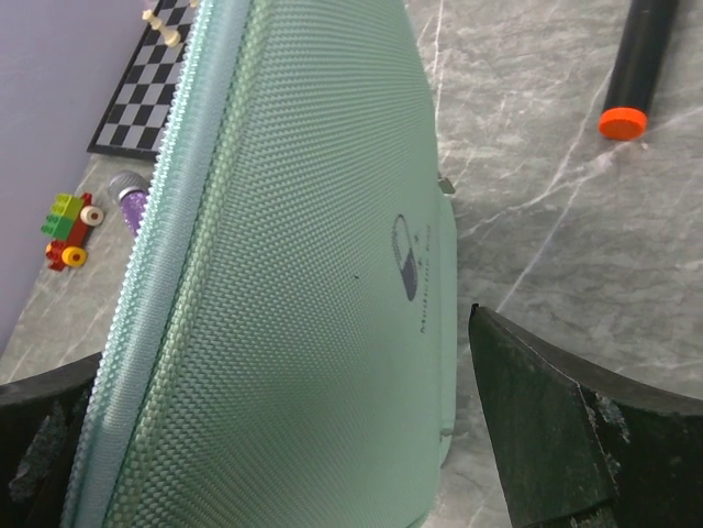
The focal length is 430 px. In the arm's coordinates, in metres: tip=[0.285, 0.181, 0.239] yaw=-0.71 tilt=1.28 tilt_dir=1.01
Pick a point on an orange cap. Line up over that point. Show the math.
Orange cap: at (623, 123)
Going straight down, the gripper lands at: (486, 378)
Offset right in the picture ~ 0.127 m
Offset up in the picture ~ 0.182 m
Picture right, in the arm's axes = (cos(yaw), sin(yaw)) = (cos(-0.71), sin(-0.71)) = (0.758, -0.652)
Picture up, in the arm's axes = (-sin(yaw), cos(yaw)) = (0.652, 0.758)
Move = offset right * picture right + offset up * picture up = 0.127 * (0.758, -0.652) + 0.182 * (0.652, 0.758) = (0.215, 0.055) m
Goal = tip + move = (0.285, 0.181) + (0.215, 0.055) = (0.500, 0.236) m
Length of the move = sqrt(0.215**2 + 0.055**2) = 0.222 m
Already lined up (within 0.02 m)? 0.222 >= 0.02, so no
